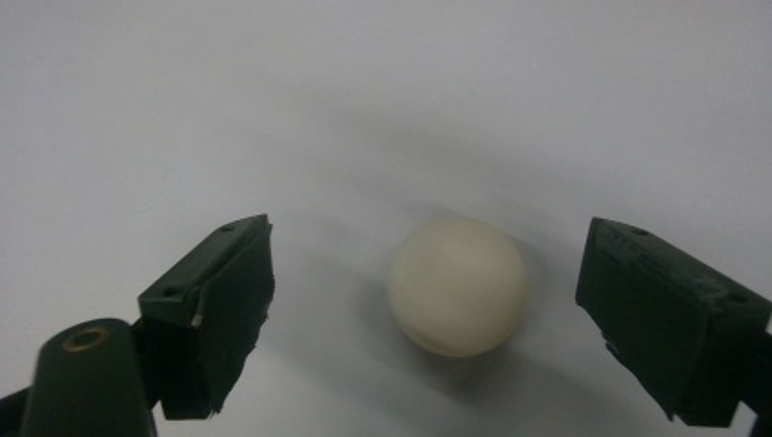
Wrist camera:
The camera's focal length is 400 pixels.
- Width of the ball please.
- approx. 3.8 cm
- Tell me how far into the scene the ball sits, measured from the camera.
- approx. 10.1 cm
